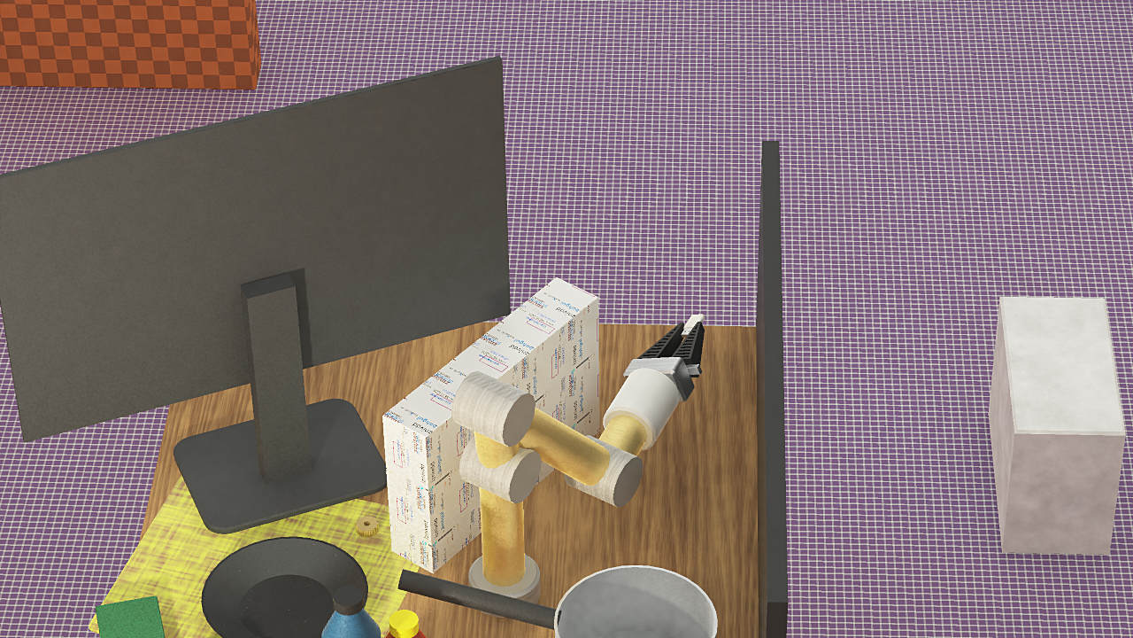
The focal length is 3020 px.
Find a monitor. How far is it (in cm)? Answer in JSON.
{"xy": [258, 276], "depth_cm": 328.7}
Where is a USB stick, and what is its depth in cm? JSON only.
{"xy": [692, 323], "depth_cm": 346.7}
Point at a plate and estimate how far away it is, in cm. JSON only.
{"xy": [279, 588], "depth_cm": 331.1}
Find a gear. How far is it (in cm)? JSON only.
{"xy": [366, 526], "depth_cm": 337.8}
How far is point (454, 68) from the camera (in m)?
3.226
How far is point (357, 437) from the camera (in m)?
3.496
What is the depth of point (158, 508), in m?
3.422
